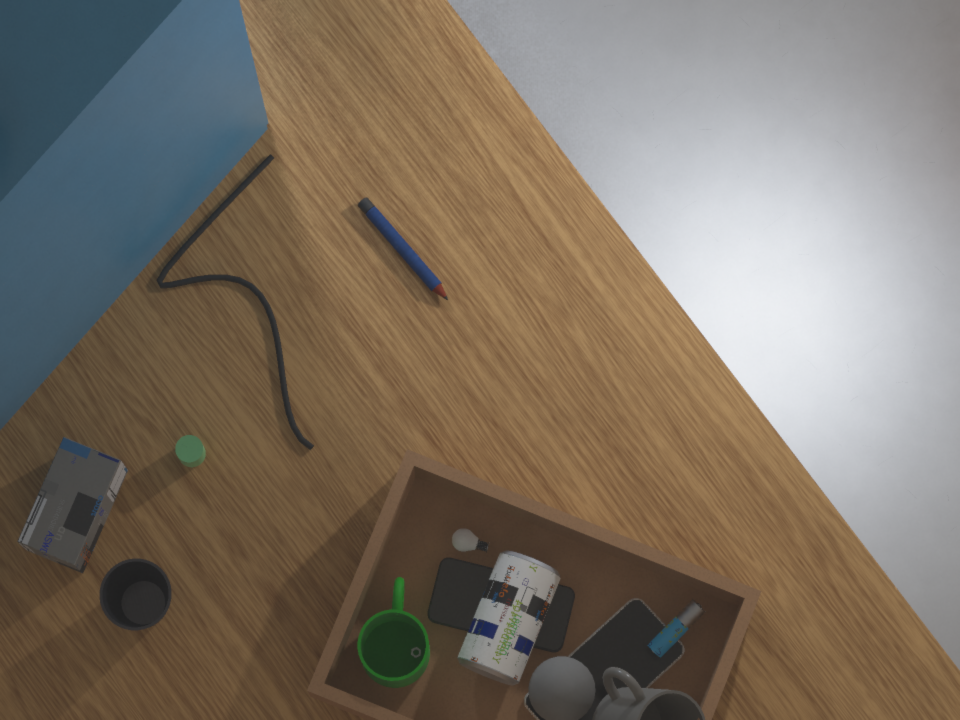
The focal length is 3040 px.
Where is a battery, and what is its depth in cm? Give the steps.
Position in the image: (676, 628)
Edge pixels: (654, 651), (699, 604)
Size in the image = sqrt((699 - 654)^2 + (651 - 604)^2) = 65 px
True size ≈ 6.5 cm
Distance from the camera = focal length * true size / size in the image = 3040 * 6.5 / 65 = 304.0 cm
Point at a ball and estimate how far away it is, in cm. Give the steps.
Position in the image: (561, 689)
Edge pixels: (528, 688), (594, 688)
Size in the image = 594 - 528 = 66 px
True size ≈ 6.5 cm
Distance from the camera = focal length * true size / size in the image = 3040 * 6.5 / 66 = 299.4 cm
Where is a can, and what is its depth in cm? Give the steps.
Position in the image: (509, 617)
Edge pixels: (485, 676), (532, 559)
Size in the image = sqrt((532 - 485)^2 + (676 - 559)^2) = 126 px
True size ≈ 12.5 cm
Distance from the camera = focal length * true size / size in the image = 3040 * 12.5 / 126 = 301.6 cm
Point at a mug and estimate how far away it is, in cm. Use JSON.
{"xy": [394, 644], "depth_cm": 306.9}
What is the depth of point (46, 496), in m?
3.03
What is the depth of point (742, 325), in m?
3.89
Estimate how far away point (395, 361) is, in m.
3.13
